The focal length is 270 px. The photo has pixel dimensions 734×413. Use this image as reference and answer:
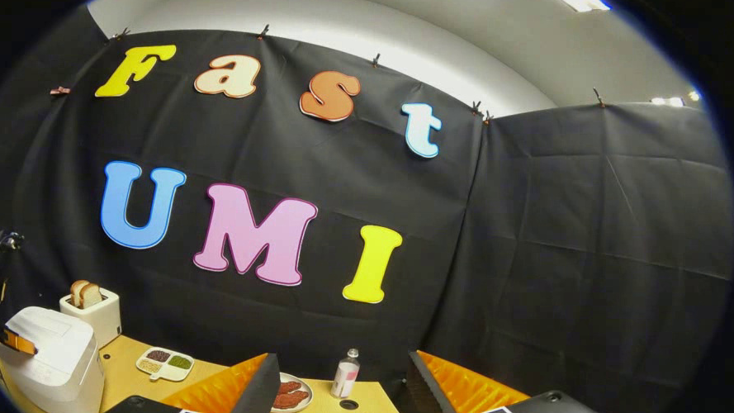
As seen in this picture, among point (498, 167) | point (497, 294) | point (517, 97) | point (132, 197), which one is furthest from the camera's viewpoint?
point (517, 97)

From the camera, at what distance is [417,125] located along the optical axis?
3.610ft

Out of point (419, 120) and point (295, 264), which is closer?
point (295, 264)

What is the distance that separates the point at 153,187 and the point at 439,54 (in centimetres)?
174.3

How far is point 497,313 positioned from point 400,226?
50.6 centimetres

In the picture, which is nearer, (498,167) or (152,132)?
(152,132)

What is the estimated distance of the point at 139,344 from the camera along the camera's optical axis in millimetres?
470

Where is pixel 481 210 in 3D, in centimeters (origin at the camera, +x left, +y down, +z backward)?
(-49.5, 0.6, -106.7)

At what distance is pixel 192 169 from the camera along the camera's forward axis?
687 mm

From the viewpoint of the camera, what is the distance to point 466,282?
3.119 ft

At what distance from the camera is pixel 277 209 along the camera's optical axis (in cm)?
78.1

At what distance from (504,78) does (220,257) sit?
2301 mm

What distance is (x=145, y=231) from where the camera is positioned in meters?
0.601

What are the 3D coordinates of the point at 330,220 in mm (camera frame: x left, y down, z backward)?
(117, 52, -853)

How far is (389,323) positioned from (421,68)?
4.771 ft

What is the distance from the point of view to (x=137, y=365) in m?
0.359

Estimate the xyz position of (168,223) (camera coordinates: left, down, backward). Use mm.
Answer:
(598, 38, -640)

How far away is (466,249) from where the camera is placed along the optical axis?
1.035 metres

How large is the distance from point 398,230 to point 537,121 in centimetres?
90.2

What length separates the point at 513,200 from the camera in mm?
954

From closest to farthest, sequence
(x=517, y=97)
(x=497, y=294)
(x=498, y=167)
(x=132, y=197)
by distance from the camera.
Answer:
(x=132, y=197) < (x=497, y=294) < (x=498, y=167) < (x=517, y=97)

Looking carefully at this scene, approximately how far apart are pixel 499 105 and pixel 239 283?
1.868 m
